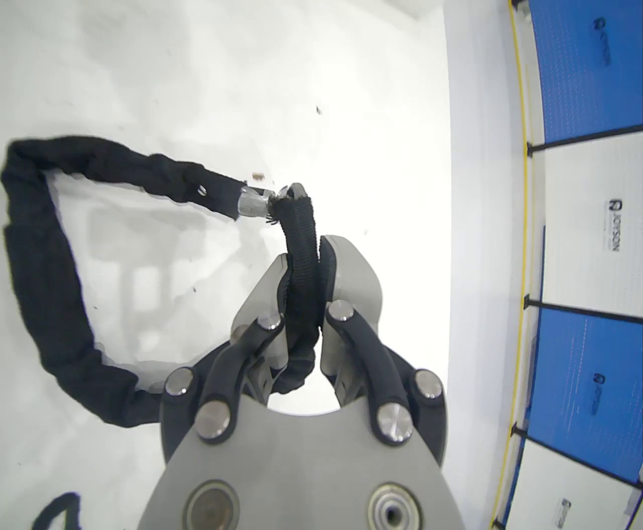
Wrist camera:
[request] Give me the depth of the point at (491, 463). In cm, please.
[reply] 214.6cm
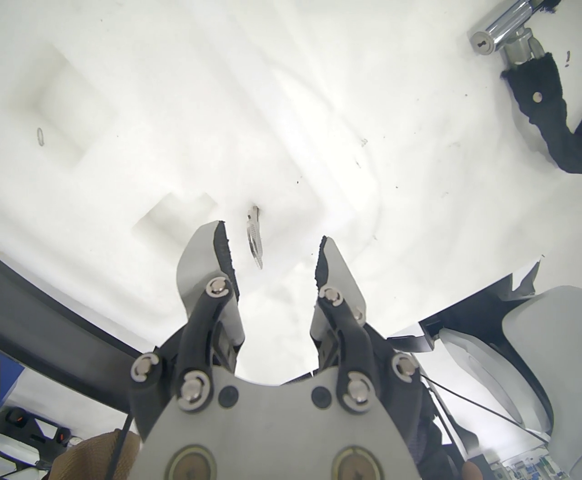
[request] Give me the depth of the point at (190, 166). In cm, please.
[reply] 12.4cm
